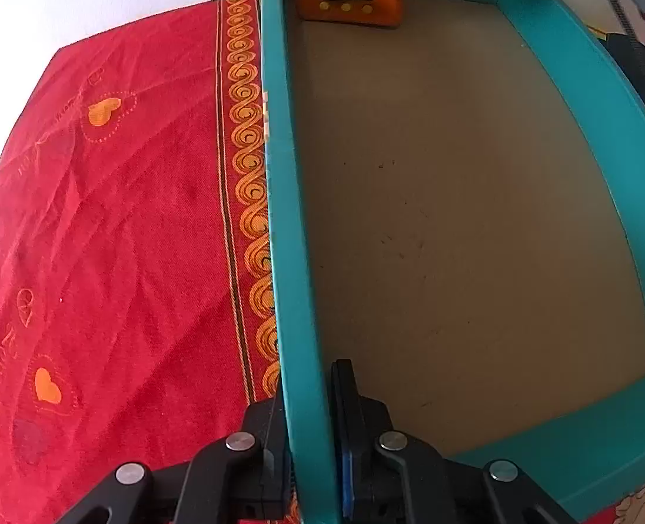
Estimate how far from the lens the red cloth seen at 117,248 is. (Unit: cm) Maybe 17 cm.
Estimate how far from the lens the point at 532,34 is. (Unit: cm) Maybe 21 cm.
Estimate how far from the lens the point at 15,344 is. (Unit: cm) Maybe 15 cm.
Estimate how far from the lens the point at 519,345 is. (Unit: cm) Maybe 16 cm.
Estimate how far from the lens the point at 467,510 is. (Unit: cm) Maybe 6 cm.
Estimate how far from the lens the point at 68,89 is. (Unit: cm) Maybe 22 cm.
